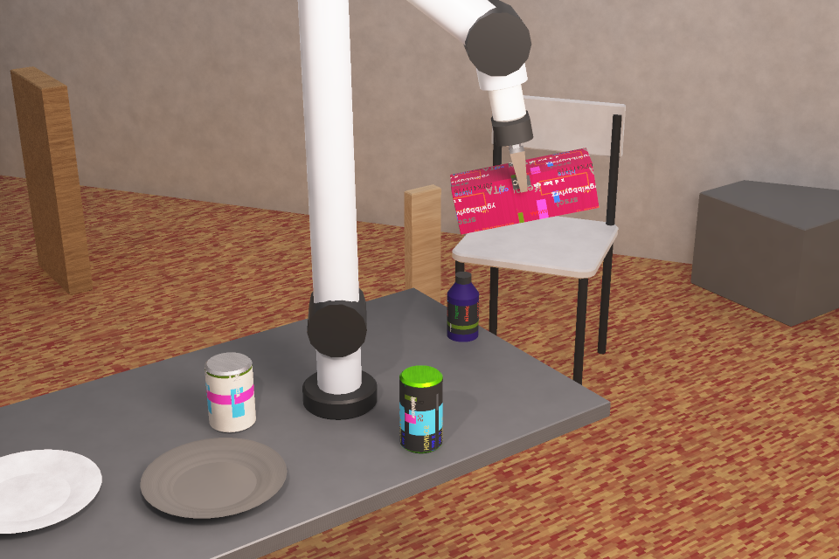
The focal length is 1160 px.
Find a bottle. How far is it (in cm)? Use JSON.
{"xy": [462, 309], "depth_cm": 209.2}
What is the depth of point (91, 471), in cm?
170.4
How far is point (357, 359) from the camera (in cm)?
186.6
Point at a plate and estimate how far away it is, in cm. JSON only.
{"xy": [213, 478], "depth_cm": 170.5}
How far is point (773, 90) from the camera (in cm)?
421.3
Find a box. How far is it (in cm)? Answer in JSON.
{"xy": [543, 196], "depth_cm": 175.4}
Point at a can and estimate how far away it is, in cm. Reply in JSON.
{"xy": [230, 392], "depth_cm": 179.4}
